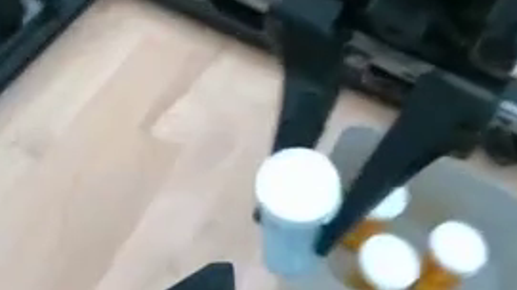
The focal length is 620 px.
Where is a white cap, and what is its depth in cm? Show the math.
Location: (296, 176)
Endpoints: (256, 185), (340, 185)
Span in pixels = 340 − 256 = 84 px
Real span ≈ 2.7 cm
Depth = focal length × real span / span in pixels = 620 × 2.7 / 84 = 19.9 cm
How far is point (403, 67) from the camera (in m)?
0.243
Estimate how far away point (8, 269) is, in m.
0.433
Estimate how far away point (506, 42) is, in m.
0.226
